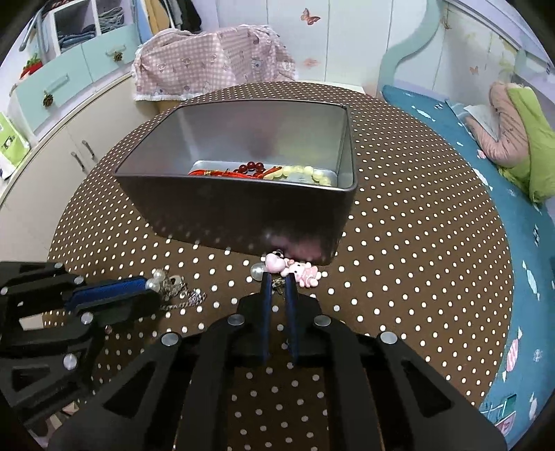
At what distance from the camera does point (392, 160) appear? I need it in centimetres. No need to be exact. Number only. 20
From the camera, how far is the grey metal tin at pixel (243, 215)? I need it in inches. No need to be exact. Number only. 4
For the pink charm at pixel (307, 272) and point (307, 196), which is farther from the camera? pink charm at pixel (307, 272)
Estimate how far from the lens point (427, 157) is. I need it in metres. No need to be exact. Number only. 0.21
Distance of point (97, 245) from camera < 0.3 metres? Yes.
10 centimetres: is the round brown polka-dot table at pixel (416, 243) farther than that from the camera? Yes.
